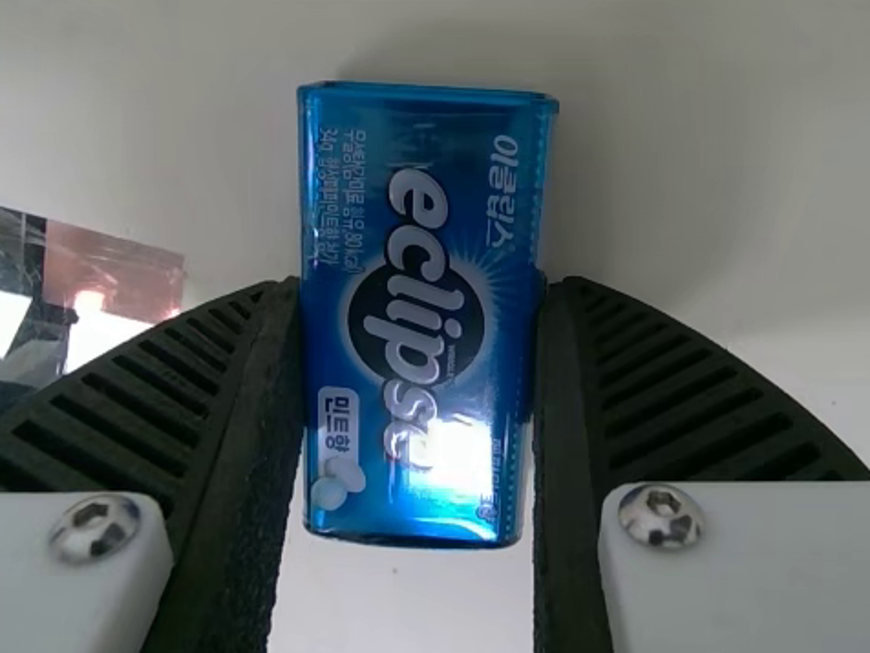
Is the blue box's width under 0.7 inches?
No
Tell me the distance between the camera and the blue box. [inches]
4 inches
